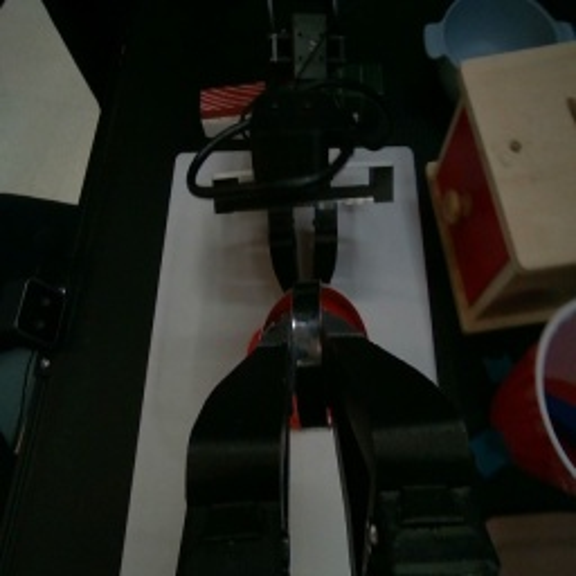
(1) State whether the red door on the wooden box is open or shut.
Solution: Shut
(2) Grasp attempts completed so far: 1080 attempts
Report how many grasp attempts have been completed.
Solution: 1080 attempts
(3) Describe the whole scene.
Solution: A dimly lit dark work surface holds a white board, with black gripper jaws reaching over it from the near edge and another black mechanical device facing them from the far side. A red item sits between the two. To the right are a light wooden box with a red front, a blue-grey bowl and a red container with a white rim.
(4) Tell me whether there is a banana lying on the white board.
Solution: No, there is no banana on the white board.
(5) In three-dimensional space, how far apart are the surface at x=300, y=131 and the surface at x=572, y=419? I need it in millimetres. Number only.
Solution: 269
